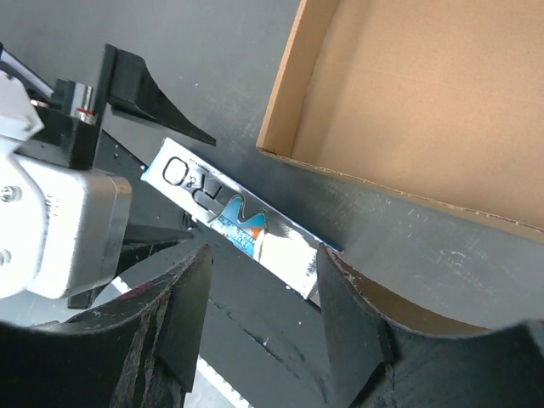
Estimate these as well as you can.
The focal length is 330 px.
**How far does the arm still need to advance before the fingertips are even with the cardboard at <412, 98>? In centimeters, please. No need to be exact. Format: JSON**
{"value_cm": 17}

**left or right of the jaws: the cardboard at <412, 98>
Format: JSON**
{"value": "right"}

